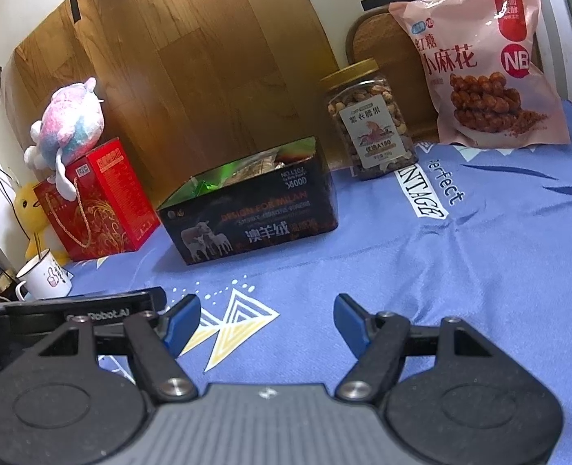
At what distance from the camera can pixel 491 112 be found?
0.302m

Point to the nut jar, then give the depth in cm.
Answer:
(370, 121), 36.8 cm

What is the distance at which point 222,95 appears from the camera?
46.2 cm

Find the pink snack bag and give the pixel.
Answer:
(490,59)

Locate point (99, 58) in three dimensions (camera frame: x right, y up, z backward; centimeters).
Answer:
(-34.8, 33.3, -42.8)

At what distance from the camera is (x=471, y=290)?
181 mm

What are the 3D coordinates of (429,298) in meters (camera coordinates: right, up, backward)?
(0.100, -0.045, -0.191)

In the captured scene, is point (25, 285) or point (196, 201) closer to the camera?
point (196, 201)

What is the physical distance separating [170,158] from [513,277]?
0.557 m

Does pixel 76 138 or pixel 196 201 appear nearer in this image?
pixel 196 201

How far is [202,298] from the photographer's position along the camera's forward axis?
30.4 cm

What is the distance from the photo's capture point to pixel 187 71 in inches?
17.27

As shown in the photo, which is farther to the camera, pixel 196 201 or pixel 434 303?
pixel 196 201

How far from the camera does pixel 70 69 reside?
0.436 meters

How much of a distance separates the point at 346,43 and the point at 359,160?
19.7 centimetres

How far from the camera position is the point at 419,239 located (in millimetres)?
247

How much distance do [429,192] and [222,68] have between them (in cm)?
36.3

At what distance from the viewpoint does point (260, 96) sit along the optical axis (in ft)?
1.508

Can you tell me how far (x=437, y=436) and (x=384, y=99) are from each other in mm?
392
